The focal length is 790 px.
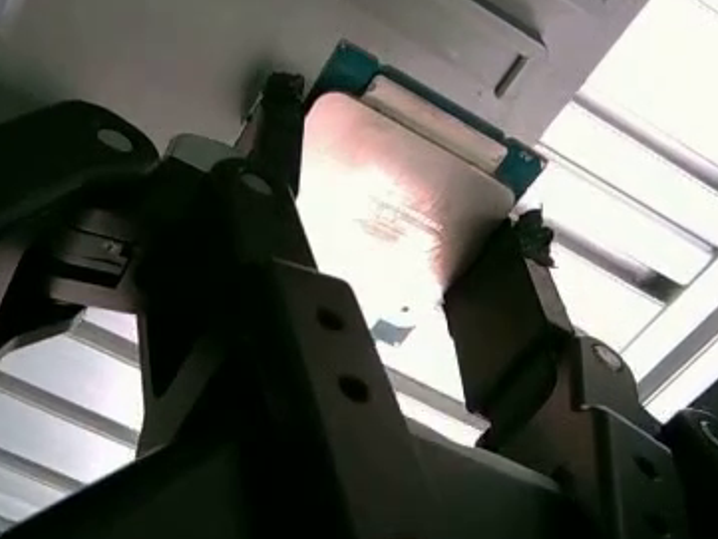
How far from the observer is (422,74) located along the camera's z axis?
0.698 feet

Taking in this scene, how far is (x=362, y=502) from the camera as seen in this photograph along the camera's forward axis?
66 millimetres

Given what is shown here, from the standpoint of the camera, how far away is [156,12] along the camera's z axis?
0.208 metres

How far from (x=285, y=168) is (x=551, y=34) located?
4.57 inches

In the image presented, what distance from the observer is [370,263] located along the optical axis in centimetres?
15.5

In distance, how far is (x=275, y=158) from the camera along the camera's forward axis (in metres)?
0.122

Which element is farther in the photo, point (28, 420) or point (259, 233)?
point (28, 420)

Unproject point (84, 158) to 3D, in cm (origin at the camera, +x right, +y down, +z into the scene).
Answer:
(-3.5, -1.4, 9.9)

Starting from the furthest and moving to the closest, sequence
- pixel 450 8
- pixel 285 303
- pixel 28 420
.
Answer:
pixel 28 420
pixel 450 8
pixel 285 303

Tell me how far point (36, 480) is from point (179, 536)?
28.9 centimetres

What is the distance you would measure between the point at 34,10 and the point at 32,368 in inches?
5.41

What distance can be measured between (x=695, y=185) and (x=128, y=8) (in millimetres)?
172

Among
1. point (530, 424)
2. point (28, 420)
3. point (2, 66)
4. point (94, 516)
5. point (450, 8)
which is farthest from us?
point (28, 420)

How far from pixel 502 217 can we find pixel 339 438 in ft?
0.283

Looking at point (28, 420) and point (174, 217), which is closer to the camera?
point (174, 217)

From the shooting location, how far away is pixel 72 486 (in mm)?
324

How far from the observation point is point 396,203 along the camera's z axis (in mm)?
147

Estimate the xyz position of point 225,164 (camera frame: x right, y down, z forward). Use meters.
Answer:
(-0.019, -0.015, 0.110)

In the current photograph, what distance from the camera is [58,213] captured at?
9.5 cm

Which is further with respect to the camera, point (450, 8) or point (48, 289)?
point (450, 8)

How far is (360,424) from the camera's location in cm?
7.5

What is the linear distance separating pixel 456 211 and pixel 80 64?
0.126m

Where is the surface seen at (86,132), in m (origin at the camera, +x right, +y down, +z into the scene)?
(-0.036, -0.018, 0.103)
